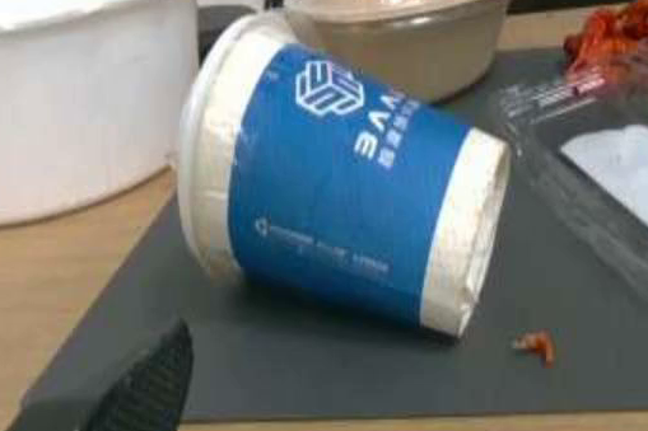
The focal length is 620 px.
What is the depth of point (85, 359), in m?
0.258
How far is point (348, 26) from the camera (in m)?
0.390
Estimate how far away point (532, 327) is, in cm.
24.4
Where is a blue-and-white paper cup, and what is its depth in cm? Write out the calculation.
Position in the image: (327, 184)
Opposite edges: (181, 131), (500, 209)
Size in the image = √((500 − 181)² + (209 − 131)²) = 328 px
True size ≈ 13.1 cm
Distance = focal length × true size ÷ size in the image = 620 × 13.1 ÷ 328 = 24.8 cm
